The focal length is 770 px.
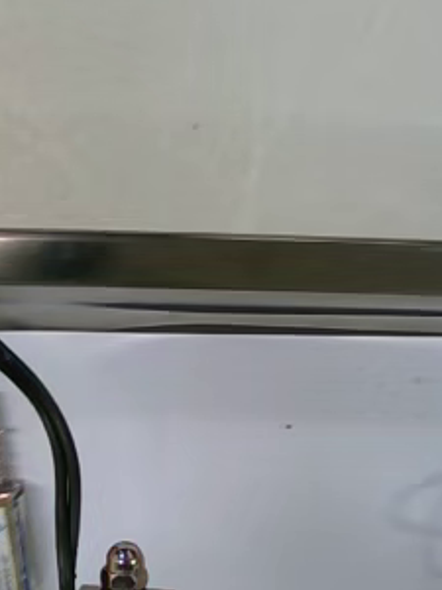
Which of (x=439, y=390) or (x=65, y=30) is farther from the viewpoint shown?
(x=439, y=390)

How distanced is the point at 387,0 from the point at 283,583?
0.489 feet

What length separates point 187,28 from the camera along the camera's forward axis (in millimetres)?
189

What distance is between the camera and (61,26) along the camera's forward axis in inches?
7.17

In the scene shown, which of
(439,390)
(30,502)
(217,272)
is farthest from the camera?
(439,390)

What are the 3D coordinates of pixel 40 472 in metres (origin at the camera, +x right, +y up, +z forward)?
(-0.045, -0.044, 0.186)

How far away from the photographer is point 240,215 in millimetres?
194

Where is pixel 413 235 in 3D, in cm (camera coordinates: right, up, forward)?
(4.8, 1.5, 20.4)

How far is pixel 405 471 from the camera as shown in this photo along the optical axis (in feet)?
0.680

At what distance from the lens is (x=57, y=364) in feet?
0.610

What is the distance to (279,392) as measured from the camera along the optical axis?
19.8 centimetres

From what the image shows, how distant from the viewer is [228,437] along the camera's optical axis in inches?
7.73

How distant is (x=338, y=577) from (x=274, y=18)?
0.468 feet

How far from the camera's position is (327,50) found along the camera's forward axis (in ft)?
0.645

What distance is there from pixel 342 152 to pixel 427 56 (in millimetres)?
32

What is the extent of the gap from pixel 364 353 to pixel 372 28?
8.0 cm

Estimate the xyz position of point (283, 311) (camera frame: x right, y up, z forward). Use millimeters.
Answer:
(15, -4, 194)

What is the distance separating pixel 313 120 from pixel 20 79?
72mm

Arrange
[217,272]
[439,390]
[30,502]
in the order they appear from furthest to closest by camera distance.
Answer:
[439,390] → [30,502] → [217,272]

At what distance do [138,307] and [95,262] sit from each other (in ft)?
0.080

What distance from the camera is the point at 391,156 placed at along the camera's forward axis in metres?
0.202

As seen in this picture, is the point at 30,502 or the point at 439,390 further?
the point at 439,390
